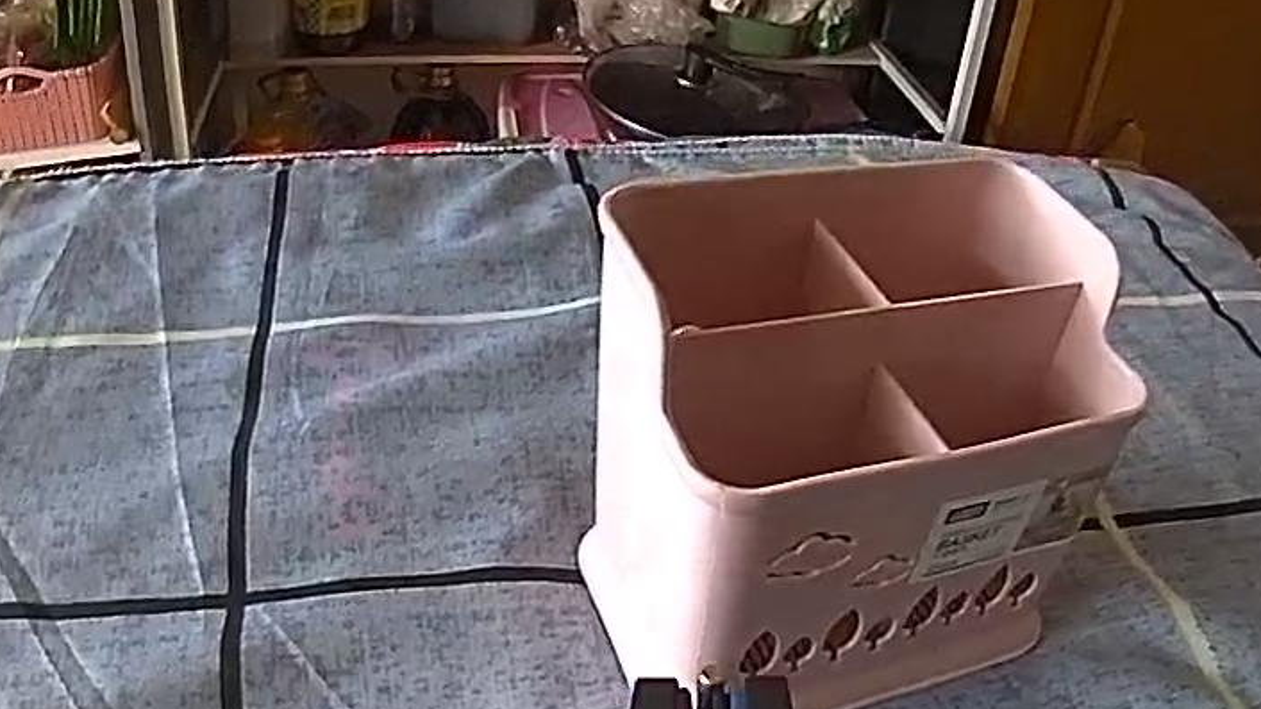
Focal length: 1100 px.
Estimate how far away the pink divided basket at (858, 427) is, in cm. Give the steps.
Physical size ≈ 17.2 cm
Edges: (837, 163), (881, 698)
Size in pixels = √((881 − 837)² + (698 − 163)²) = 537 px
Distance from the camera = focal length × physical size ÷ size in pixels = 1100 × 17.2 ÷ 537 = 35.2 cm
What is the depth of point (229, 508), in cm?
37.0
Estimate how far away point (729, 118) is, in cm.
139.4
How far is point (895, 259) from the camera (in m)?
0.35
